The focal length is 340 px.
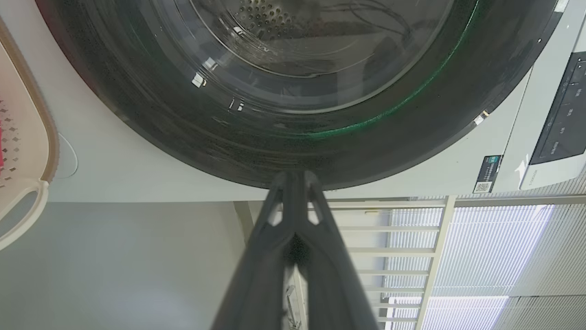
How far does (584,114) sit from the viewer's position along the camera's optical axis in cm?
40.5

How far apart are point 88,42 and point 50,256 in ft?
1.611

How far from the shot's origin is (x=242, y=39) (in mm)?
393

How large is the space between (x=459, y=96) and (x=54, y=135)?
0.479 meters

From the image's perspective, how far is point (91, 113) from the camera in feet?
1.325

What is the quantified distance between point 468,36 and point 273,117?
23.4 centimetres

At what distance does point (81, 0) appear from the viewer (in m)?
0.303

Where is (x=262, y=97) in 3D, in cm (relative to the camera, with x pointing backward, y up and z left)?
(-42.1, 8.4, 3.8)

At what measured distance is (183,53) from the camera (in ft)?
1.286

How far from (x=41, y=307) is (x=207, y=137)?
1.661 ft

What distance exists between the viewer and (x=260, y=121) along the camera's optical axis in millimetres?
429

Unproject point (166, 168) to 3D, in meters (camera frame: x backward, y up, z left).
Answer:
(-0.448, -0.006, 0.167)

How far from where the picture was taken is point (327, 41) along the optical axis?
15.02 inches

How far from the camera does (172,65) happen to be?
15.02 inches

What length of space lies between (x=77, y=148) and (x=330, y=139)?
327 millimetres

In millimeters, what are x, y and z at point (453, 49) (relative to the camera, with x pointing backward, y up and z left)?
(-330, 117, -163)

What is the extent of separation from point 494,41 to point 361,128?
159mm

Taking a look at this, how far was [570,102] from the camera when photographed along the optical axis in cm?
39.3
